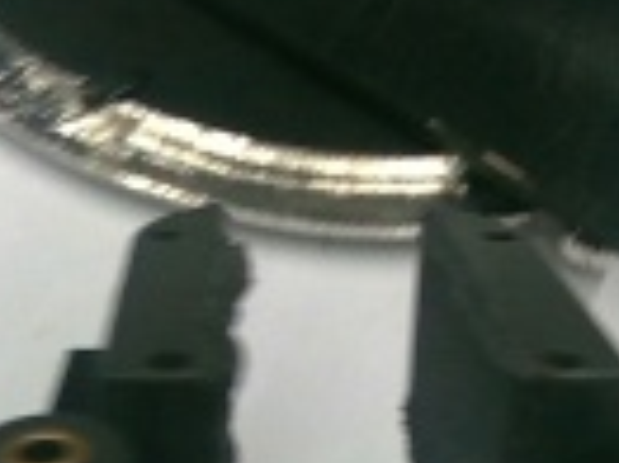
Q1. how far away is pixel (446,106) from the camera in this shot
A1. 19.6 centimeters

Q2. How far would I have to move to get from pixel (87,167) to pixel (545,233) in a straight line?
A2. 8.5 centimeters

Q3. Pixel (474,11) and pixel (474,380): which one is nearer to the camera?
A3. Pixel (474,380)

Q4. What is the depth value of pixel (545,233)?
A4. 18.8 centimeters

